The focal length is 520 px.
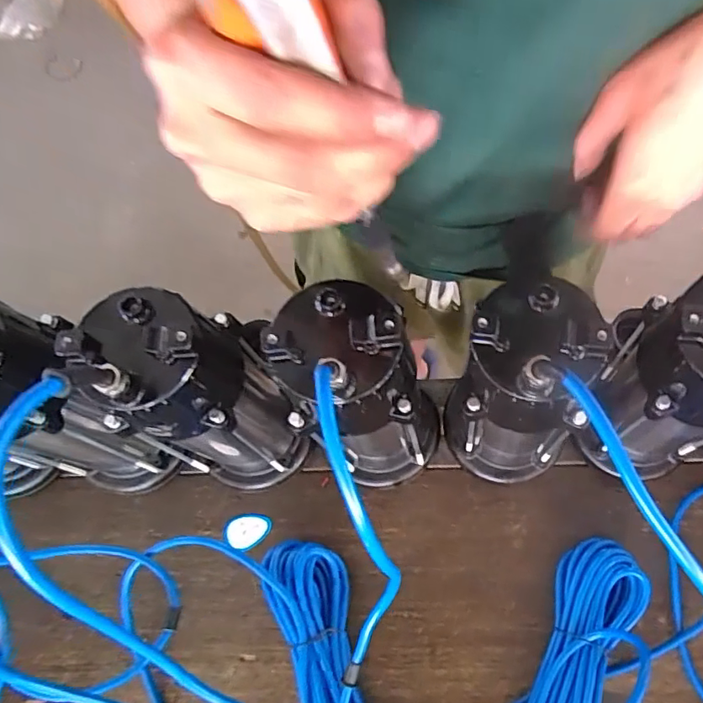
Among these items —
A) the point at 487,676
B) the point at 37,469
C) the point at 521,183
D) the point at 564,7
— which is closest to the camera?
the point at 564,7

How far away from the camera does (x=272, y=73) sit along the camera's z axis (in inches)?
7.54

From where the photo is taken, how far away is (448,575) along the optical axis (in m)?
0.481

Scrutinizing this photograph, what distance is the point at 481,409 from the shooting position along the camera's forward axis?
1.136ft

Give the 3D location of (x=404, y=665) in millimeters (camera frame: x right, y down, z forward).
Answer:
(50, 302, 454)

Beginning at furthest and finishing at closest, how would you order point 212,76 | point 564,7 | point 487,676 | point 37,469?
point 37,469 → point 487,676 → point 564,7 → point 212,76

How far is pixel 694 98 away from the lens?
281mm

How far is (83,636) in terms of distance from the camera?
52.3 cm

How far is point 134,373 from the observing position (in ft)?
1.146

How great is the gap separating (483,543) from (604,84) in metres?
0.388

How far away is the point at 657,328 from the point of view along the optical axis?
0.346m

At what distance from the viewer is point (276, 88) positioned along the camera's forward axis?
0.632ft

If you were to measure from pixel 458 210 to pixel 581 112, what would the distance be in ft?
0.374

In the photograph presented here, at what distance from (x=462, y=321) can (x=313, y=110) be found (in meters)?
0.427

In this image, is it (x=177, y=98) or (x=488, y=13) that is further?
(x=488, y=13)

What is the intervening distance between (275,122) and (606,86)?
218mm

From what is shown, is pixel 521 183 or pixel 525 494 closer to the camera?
pixel 521 183

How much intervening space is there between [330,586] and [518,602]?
0.182 metres

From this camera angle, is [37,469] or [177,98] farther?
[37,469]

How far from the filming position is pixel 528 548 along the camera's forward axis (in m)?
0.472

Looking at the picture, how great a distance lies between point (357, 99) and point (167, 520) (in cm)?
48.4

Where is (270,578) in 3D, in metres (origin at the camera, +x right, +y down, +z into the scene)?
(-0.072, 0.207, 0.461)

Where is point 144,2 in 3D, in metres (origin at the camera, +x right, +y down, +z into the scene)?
(-0.105, -0.182, 0.343)
